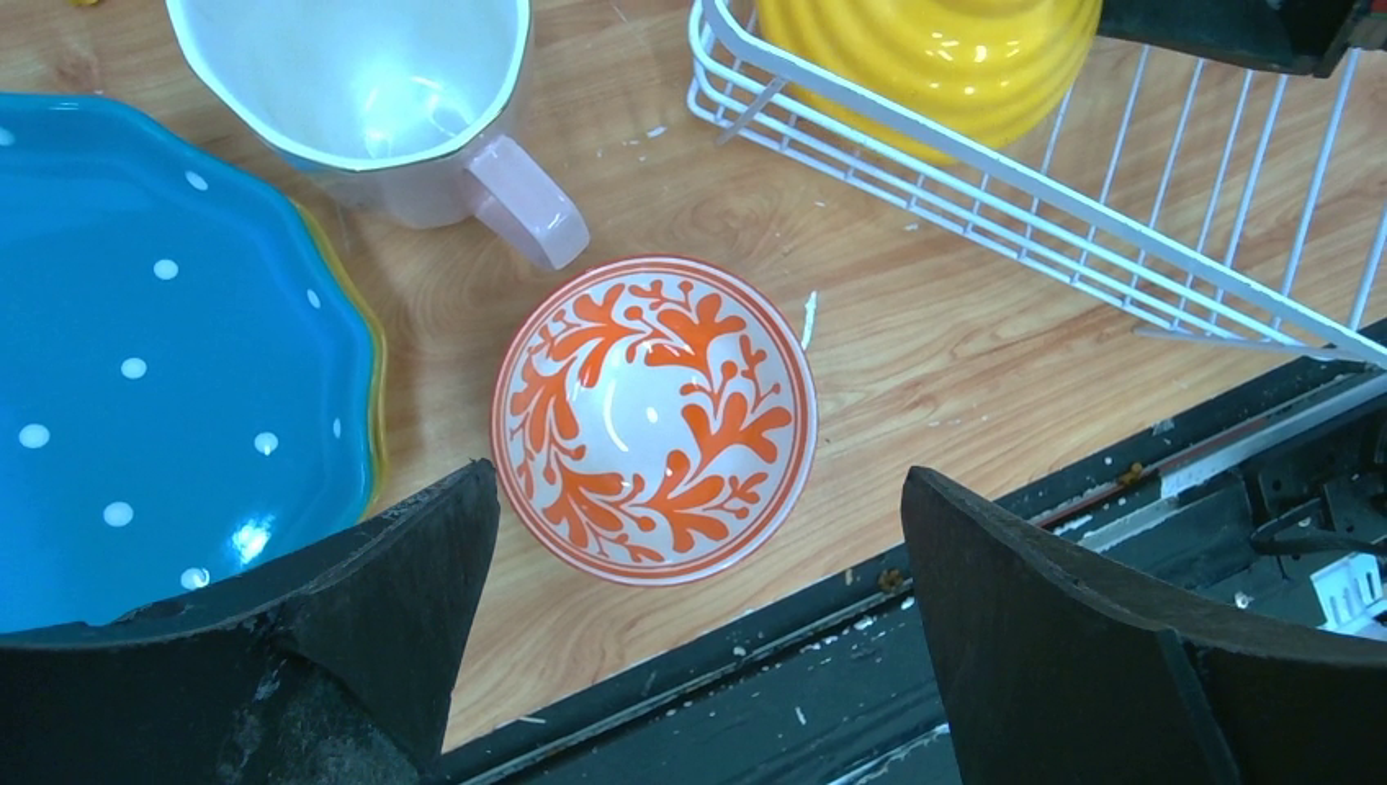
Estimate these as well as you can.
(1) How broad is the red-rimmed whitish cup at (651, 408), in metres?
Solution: 0.113 metres
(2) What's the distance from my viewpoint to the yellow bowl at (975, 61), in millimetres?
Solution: 227 millimetres
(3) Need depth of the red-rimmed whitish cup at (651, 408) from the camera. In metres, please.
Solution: 0.288 metres
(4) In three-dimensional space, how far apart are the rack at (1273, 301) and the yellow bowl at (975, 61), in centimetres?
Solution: 13.6 centimetres
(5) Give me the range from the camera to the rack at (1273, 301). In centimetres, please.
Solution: 24.5 centimetres
